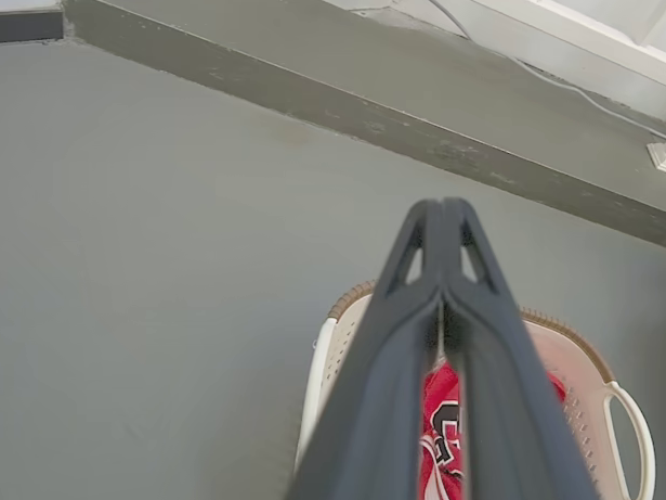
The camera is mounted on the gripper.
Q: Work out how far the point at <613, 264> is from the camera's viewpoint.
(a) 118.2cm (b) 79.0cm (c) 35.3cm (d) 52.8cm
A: (b) 79.0cm
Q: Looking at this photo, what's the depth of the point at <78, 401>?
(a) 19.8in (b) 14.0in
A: (a) 19.8in
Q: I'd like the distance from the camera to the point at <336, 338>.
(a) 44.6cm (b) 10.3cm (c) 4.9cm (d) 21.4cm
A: (a) 44.6cm
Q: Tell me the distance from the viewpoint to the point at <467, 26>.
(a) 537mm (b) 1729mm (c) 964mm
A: (c) 964mm
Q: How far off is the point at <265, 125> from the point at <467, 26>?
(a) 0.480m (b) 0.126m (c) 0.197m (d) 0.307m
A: (a) 0.480m
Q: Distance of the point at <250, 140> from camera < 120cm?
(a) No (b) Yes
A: (b) Yes
